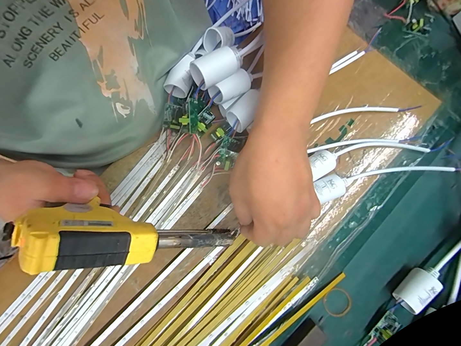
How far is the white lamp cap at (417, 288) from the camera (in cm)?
24.3
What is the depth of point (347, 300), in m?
0.248
